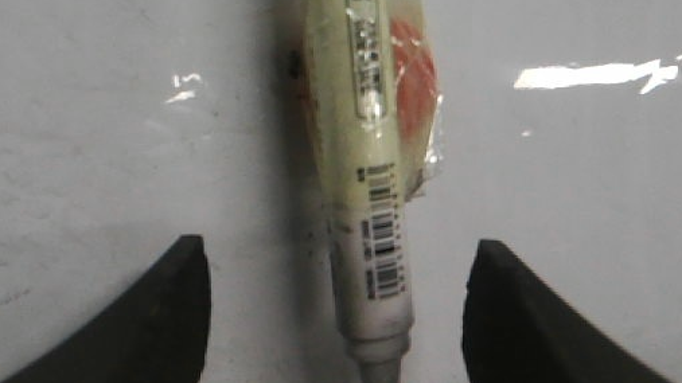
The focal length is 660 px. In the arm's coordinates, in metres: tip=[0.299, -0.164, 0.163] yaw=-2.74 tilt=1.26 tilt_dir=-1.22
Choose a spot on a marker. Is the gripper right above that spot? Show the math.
Marker: pixel (347, 22)
Where the gripper would land: (337, 294)
Error right in the picture ≈ -0.006 m
Error up in the picture ≈ 0.030 m
Picture right, in the arm's axes = (cos(yaw), sin(yaw)) = (cos(-2.74), sin(-2.74)) = (-0.920, -0.391)
Picture up, in the arm's axes = (-sin(yaw), cos(yaw)) = (0.391, -0.920)
Move = error right × picture right + error up × picture up = -0.006 × (-0.920, -0.391) + 0.030 × (0.391, -0.920) = (0.017, -0.025) m
Target = tip + move = (0.299, -0.164) + (0.017, -0.025) = (0.316, -0.189) m
Distance to move = √(0.017² + (-0.025)²) = 0.030 m
Lined up (within 0.02 m)? 0.030 ≥ 0.02, so no
